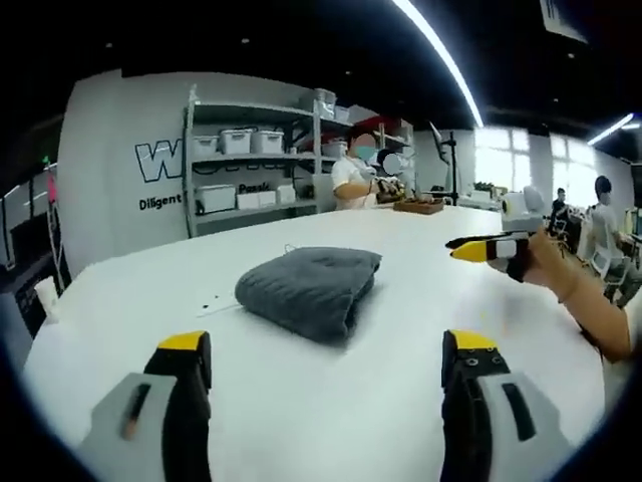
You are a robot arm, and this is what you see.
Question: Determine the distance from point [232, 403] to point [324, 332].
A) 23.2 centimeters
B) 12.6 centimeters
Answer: B

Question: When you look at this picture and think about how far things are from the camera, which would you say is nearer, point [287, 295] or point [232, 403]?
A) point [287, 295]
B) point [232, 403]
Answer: B

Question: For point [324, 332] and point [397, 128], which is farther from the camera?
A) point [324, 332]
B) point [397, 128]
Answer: B

